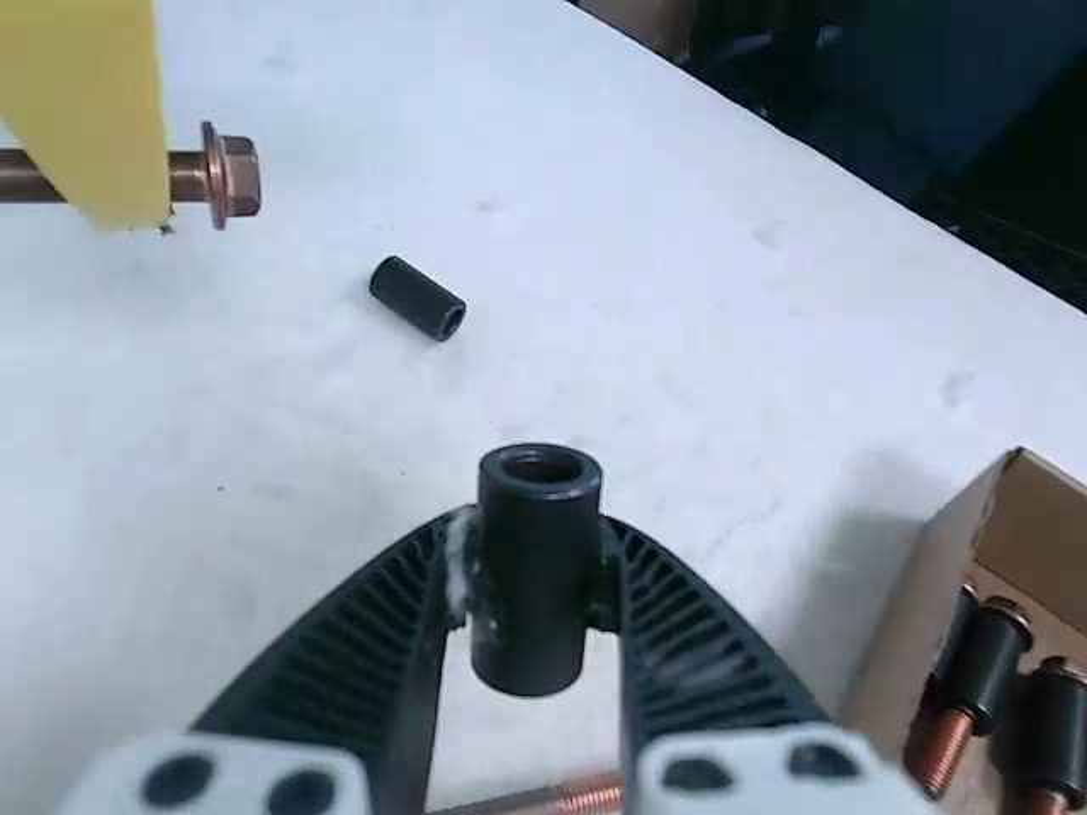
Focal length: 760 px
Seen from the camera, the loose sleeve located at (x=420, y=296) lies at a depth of 28.4 cm.
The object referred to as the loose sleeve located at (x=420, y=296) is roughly 3.7 cm long.
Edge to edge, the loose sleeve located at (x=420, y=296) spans 1.8 cm.
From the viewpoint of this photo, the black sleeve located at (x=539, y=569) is 12.0 cm away.
